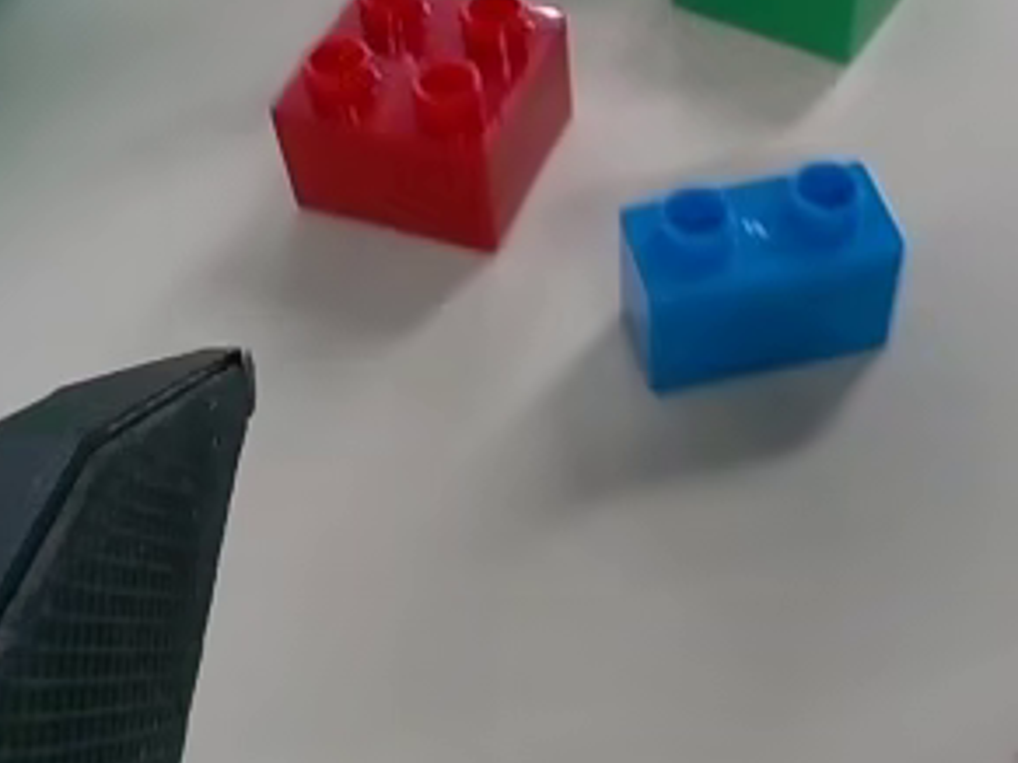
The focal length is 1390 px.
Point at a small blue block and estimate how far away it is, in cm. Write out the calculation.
Position in the image: (753, 278)
Opposite edges: (625, 300), (899, 243)
Size in pixels = sqrt((899 - 625)^2 + (300 - 243)^2) = 280 px
True size ≈ 3.4 cm
Distance from the camera = focal length * true size / size in pixels = 1390 * 3.4 / 280 = 16.9 cm
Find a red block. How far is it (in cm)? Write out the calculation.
Position in the image: (421, 120)
Opposite edges: (296, 73), (558, 135)
Size in pixels = sqrt((558 - 296)^2 + (135 - 73)^2) = 269 px
True size ≈ 3.9 cm
Distance from the camera = focal length * true size / size in pixels = 1390 * 3.9 / 269 = 20.2 cm
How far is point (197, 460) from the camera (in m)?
0.092
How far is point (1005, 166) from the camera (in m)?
0.204
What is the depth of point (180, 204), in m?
0.204
